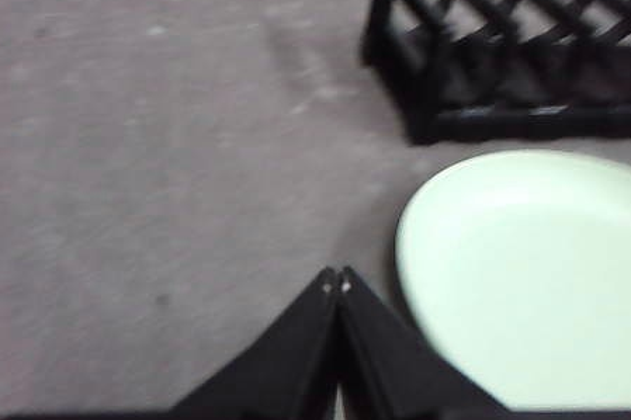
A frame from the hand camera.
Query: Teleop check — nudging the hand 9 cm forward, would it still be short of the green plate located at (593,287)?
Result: yes
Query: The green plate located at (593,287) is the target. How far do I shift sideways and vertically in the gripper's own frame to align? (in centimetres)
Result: 12.3 cm right, 9.5 cm down
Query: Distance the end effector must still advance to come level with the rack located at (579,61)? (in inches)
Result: approx. 14.5 in
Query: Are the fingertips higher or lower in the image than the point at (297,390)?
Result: higher
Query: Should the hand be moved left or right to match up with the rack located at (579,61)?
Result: right
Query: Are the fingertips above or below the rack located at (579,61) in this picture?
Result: below
